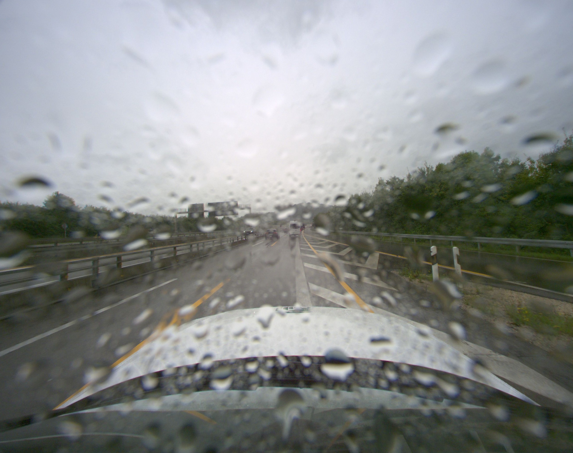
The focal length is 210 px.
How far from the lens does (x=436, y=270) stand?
6.14m

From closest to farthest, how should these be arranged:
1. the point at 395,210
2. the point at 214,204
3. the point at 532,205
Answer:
the point at 532,205
the point at 395,210
the point at 214,204

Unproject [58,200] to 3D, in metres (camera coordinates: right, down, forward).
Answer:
(-38.76, -4.09, 35.74)

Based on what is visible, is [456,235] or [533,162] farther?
[456,235]

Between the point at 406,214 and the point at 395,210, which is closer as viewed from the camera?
the point at 406,214

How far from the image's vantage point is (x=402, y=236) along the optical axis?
2097cm

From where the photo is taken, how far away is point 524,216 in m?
13.5

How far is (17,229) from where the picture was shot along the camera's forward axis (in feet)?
96.3

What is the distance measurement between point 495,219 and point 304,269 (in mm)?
15649

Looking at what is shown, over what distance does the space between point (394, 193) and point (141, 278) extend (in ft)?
98.1

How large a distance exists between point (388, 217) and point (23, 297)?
3323 centimetres

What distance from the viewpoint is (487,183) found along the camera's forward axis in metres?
19.9

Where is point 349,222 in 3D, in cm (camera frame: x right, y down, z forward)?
(1295, -62, 4705)

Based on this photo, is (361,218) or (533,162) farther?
(361,218)

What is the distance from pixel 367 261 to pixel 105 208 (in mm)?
54315

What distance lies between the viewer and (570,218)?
11759 mm

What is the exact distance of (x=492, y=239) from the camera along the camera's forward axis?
12.4 m

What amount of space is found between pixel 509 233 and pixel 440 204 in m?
9.32

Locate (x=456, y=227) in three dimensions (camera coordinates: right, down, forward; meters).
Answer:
(13.62, 0.19, 17.58)

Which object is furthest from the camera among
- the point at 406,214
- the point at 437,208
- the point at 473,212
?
the point at 406,214

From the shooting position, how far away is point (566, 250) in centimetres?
1111

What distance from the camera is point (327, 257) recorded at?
10726mm

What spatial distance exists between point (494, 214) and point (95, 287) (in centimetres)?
2227
